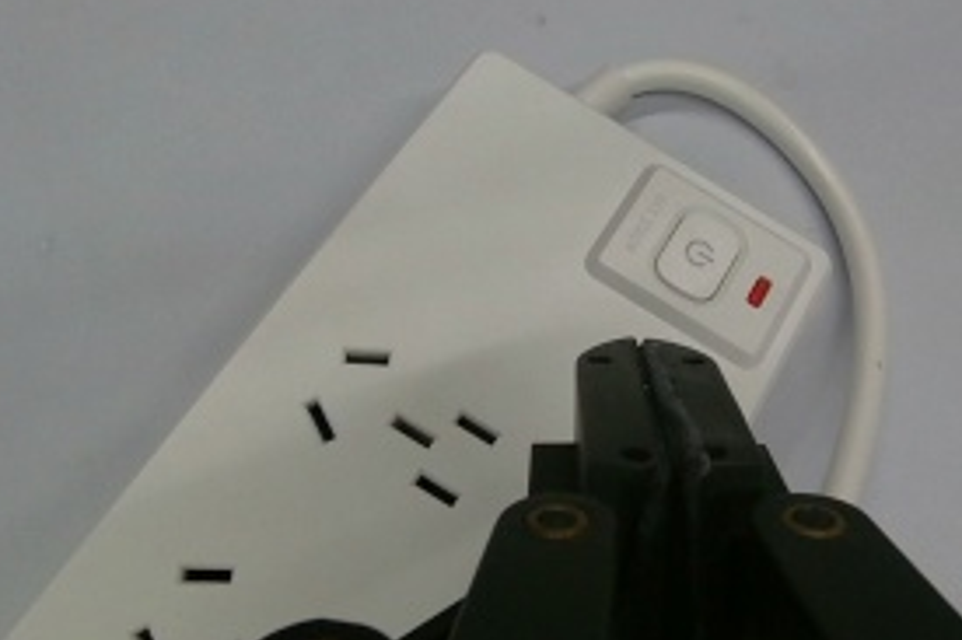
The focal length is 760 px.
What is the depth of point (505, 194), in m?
0.147
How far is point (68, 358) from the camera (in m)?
0.150
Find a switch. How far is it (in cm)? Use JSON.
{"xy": [697, 253], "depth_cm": 14.7}
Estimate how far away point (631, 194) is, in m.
0.150
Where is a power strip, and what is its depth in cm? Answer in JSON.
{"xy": [533, 243], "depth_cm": 14.5}
